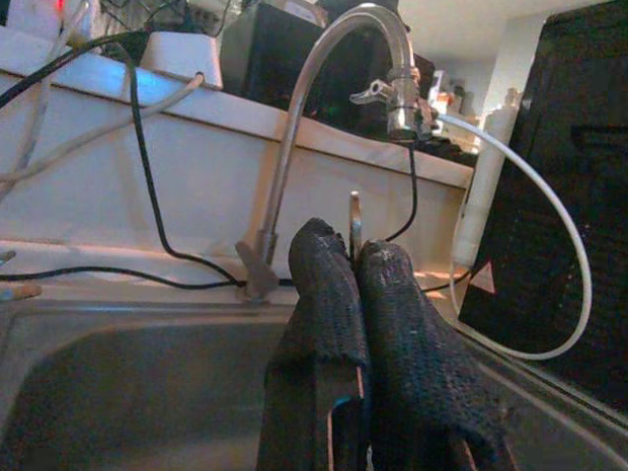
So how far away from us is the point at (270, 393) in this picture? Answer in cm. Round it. Somewhere near 6 cm.
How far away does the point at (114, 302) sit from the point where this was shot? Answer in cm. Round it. 41 cm, roughly.
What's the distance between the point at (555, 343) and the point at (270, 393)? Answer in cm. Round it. 53 cm or so.
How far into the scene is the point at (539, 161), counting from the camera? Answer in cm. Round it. 53 cm from the camera.
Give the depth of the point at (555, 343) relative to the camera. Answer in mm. The camera is 486 mm from the point at (555, 343).
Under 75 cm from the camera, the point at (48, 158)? yes
